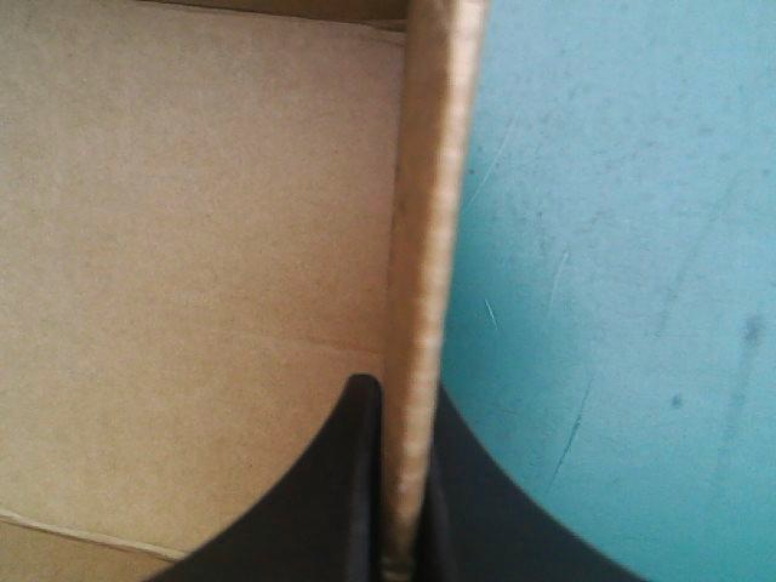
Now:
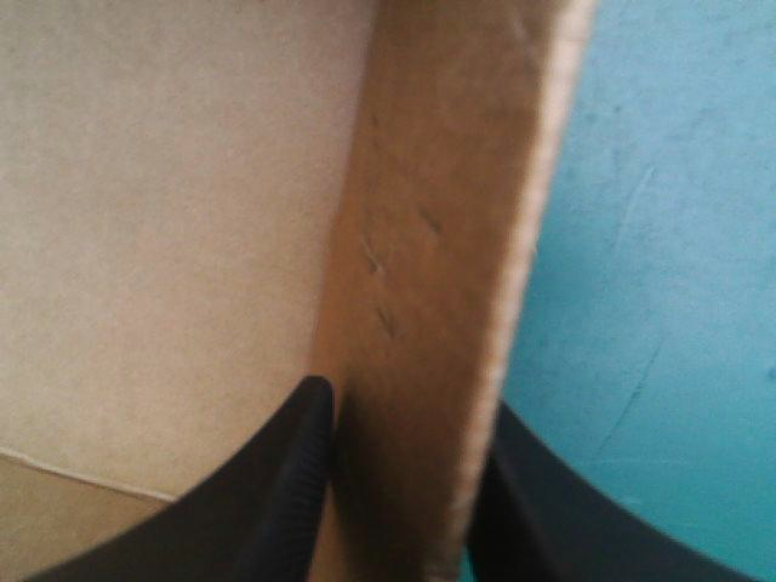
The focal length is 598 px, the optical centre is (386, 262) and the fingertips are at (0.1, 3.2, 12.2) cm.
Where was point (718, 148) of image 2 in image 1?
[611, 237]
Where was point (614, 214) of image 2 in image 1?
[545, 286]
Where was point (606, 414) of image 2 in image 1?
[557, 442]
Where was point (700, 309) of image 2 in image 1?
[614, 354]
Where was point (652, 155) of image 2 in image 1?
[567, 244]
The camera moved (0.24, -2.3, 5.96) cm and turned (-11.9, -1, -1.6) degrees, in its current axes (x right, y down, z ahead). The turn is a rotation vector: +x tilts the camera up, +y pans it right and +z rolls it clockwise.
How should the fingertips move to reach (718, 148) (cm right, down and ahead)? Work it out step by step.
In image 1: (611, 237)
Lens distortion: small
Corrected for the turn = (611, 237) rotated by (11.9, 1, 1.6) degrees = (632, 116)
Parallax in x = 632 - 718 = -86 px
Pixels from centre = 632 - 386 = 246 px
Depth = (focal length * move right - pixels from centre * move ahead) / parallax = (598 * 0.24 - 246 * 5.96) / (-86) = (143.52 - 1466.16) / (-86) = -1322.64 / (-86) = 15.4 cm
Right of the camera = (x - centre x) * depth / focal length = (718 - 386) * 15.4 / 598 = 8.5 cm
Down from the camera = (y - centre y) * depth / focal length = (148 - 262) * 15.4 / 598 = -2.9 cm
From the fingertips = (right, down, depth) - fingertips = (8.5, -2.9, 15.4) - (0.1, 3.2, 12.2) = (8.4, -6.1, 3.2) cm
Would the fingertips close on that exact spot? no
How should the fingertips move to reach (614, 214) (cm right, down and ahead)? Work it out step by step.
In image 1: (545, 286)
Lens distortion: small
Corrected for the turn = (545, 286) rotated by (11.9, 1, 1.6) degrees = (559, 165)
Parallax in x = 559 - 614 = -55 px
Pixels from centre = 559 - 386 = 173 px
Depth = (focal length * move right - pixels from centre * move ahead) / parallax = (598 * 0.24 - 173 * 5.96) / (-55) = (143.52 - 1031.08) / (-55) = -887.56 / (-55) = 16.1 cm
Right of the camera = (x - centre x) * depth / focal length = (614 - 386) * 16.1 / 598 = 6.1 cm
Down from the camera = (y - centre y) * depth / focal length = (214 - 262) * 16.1 / 598 = -1.3 cm
From the fingertips = (right, down, depth) - fingertips = (6.1, -1.3, 16.1) - (0.1, 3.2, 12.2) = (6.0, -4.5, 3.9) cm
Would the fingertips close on that exact spot? no
